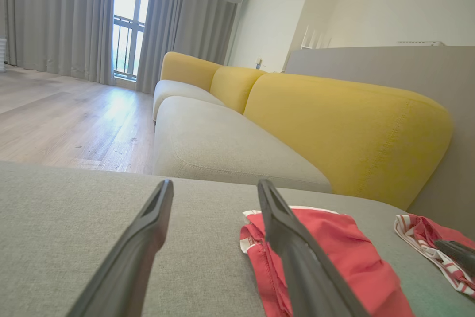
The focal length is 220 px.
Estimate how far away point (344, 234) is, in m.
0.253
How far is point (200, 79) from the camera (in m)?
2.610
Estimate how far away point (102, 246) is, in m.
0.206
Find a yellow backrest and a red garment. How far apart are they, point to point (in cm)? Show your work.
Yellow backrest: pixel (370, 131), depth ≈ 67.5 cm
Red garment: pixel (368, 274), depth ≈ 21.7 cm
Gap across the image ≈ 40.8 cm
Depth gap = 67.5 − 21.7 = 45.8 cm
Distance = √(gap across the image² + depth gap²) = √(40.8² + 45.8²) = 61.3 cm
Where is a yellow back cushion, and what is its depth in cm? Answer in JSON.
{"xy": [234, 79], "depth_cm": 190.5}
